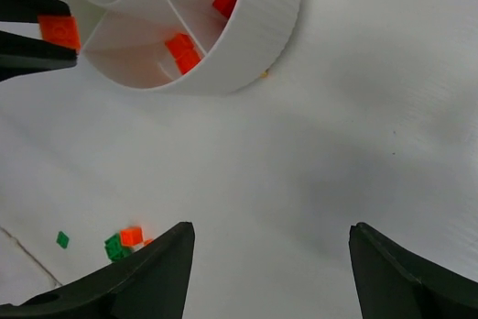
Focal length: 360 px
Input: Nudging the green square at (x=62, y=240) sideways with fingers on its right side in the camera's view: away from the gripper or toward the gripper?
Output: away from the gripper
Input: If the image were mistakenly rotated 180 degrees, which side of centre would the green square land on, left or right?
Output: right
